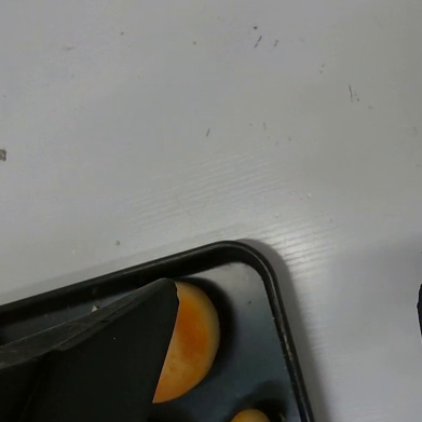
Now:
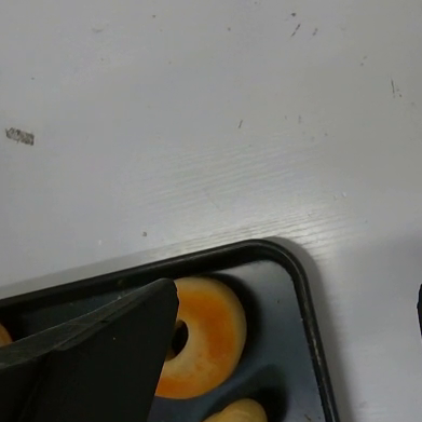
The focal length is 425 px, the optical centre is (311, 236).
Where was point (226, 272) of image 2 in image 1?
[198, 275]
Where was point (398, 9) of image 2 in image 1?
[353, 19]
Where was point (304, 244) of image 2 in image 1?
[273, 245]
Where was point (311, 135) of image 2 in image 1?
[275, 140]
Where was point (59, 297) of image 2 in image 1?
[33, 308]
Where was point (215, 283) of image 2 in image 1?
[187, 286]
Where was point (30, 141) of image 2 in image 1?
[3, 157]
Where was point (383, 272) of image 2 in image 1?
[350, 268]
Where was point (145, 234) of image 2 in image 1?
[118, 243]
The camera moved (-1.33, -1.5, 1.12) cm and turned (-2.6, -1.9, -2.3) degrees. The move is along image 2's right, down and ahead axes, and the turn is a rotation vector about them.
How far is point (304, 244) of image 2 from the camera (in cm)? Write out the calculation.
Same point in image 1: (273, 245)
Lens distortion: small
Corrected for the turn = (273, 245) rotated by (2.6, 1.9, 2.3) degrees = (287, 224)
Shift in y = 224 - 244 = -20 px
Pixels from centre = 224 - 236 = -12 px
Depth = (focal length * move down - pixels from centre * move ahead) / shift = (425 * (-1.5) - (-12) * 1.12) / (-20) = (-637.5 - (-13.44)) / (-20) = -624.06 / (-20) = 31.2 cm
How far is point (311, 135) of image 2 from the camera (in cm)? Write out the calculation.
Same point in image 1: (275, 140)
Lens distortion: small
Corrected for the turn = (275, 140) rotated by (2.6, 1.9, 2.3) degrees = (293, 119)
Shift in x = 293 - 311 = -18 px
Pixels from centre = 293 - 311 = -18 px
Depth = (focal length * move right - pixels from centre * move ahead) / shift = (425 * (-1.33) - (-18) * 1.12) / (-18) = (-565.25 - (-20.16)) / (-18) = -545.09 / (-18) = 30.3 cm
